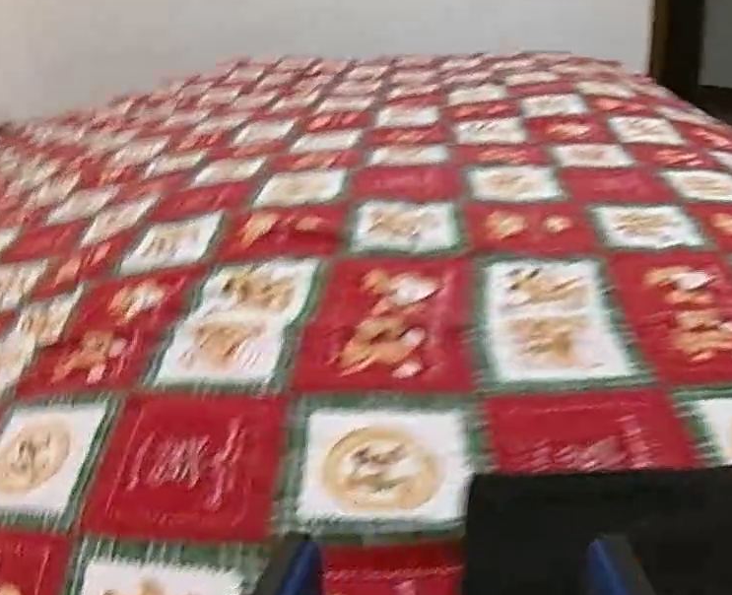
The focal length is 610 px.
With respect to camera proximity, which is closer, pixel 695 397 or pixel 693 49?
pixel 695 397

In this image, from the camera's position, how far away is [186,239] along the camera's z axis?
482 mm

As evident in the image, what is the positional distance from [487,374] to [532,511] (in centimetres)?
9.6

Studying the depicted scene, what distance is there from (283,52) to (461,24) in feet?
2.043

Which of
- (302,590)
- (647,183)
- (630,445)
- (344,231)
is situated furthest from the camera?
(647,183)

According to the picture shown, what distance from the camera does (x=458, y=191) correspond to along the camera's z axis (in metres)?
0.509

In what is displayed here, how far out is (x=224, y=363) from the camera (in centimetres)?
33.2

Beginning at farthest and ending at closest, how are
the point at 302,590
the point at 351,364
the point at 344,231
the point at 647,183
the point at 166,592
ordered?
the point at 647,183, the point at 344,231, the point at 351,364, the point at 166,592, the point at 302,590

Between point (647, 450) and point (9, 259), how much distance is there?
588 millimetres

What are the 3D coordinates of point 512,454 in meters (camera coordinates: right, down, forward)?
(0.063, 0.068, 0.251)

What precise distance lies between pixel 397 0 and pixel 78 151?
1421mm

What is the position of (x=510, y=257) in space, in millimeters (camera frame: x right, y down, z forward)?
(98, -28, 406)

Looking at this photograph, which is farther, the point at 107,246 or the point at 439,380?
the point at 107,246

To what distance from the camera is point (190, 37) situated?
1.941m

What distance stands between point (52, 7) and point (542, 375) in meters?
2.212

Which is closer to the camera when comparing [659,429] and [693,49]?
[659,429]

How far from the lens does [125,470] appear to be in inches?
10.41

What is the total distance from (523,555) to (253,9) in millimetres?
2095

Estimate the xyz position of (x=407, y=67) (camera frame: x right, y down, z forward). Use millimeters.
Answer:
(71, -472, 1173)

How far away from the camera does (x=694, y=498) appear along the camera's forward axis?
0.204 m

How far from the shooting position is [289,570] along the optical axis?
94 millimetres

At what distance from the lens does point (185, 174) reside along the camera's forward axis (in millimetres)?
649

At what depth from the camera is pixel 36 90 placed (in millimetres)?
1901
